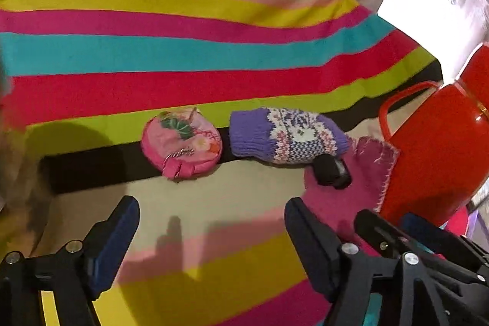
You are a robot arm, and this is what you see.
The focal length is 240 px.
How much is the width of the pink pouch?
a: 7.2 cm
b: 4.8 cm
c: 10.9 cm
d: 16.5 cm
a
